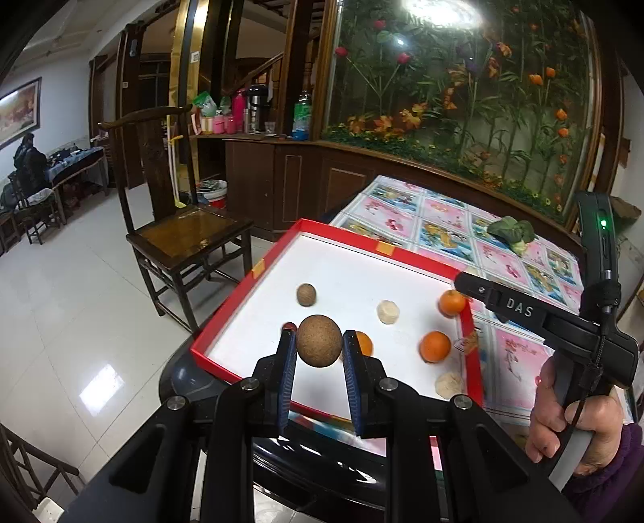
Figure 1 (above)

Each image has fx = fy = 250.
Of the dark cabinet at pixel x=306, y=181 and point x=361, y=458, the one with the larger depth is the dark cabinet at pixel x=306, y=181.
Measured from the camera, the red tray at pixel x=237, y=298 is 24 cm away.
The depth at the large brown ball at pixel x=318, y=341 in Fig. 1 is 11 cm.
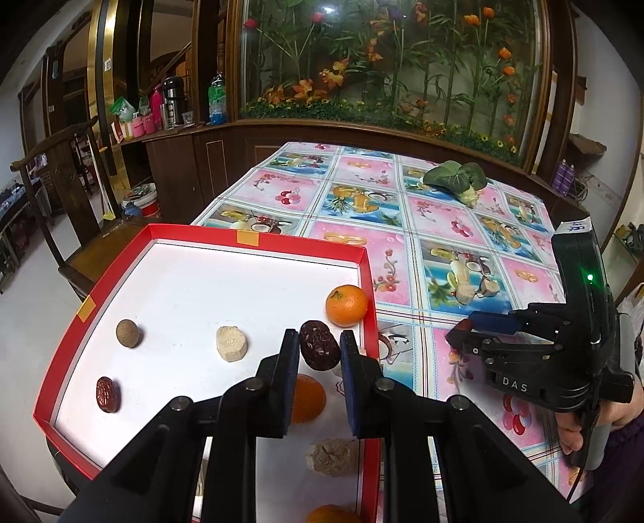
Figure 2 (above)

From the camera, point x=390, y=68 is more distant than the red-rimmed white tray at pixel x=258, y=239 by 67 cm.
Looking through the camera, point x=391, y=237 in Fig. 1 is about 45 cm away.
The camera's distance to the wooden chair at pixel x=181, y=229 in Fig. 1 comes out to 89 cm.
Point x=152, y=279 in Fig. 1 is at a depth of 121 cm.
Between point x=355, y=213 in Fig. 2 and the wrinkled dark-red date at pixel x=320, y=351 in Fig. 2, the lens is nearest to the wrinkled dark-red date at pixel x=320, y=351 in Fig. 2.
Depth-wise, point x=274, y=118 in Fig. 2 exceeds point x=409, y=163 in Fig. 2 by 63 cm.
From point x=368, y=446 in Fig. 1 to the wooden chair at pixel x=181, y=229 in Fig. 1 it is 99 cm.
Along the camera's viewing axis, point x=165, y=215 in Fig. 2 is 150 cm out.
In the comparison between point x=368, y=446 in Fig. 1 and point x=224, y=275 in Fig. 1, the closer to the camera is point x=368, y=446 in Fig. 1.
